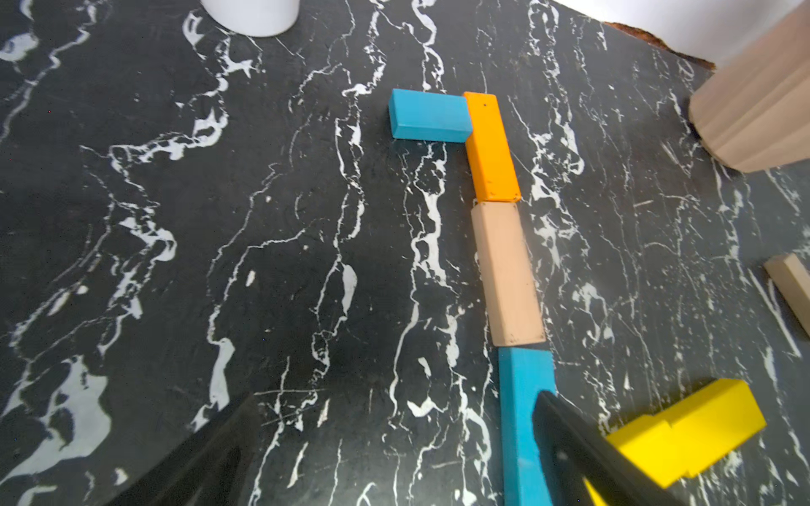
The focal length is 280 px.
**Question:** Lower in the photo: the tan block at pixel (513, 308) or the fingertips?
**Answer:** the fingertips

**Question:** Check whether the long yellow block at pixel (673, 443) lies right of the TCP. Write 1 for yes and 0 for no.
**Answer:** 1

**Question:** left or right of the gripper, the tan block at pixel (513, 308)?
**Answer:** right

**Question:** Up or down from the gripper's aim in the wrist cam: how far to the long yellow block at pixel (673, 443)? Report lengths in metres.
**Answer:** down 0.10 m

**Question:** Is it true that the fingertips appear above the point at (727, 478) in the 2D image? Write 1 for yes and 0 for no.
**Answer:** 1

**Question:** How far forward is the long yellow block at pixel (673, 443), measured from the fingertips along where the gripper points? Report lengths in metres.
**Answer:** about 0.04 m

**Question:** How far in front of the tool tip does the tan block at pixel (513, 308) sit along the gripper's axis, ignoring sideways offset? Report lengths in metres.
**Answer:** about 0.08 m

